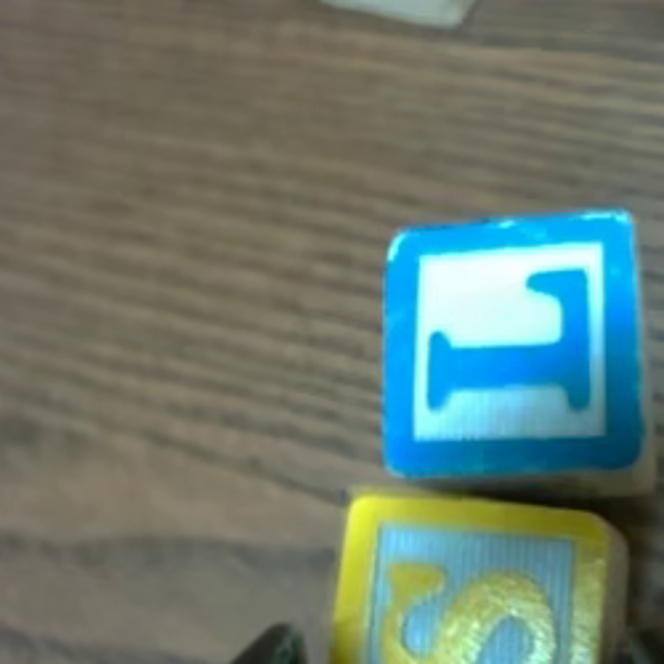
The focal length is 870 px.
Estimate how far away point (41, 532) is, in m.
0.14
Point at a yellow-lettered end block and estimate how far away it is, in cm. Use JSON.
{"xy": [476, 614], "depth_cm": 9.2}
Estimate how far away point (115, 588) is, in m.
0.14
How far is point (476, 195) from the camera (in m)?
0.14
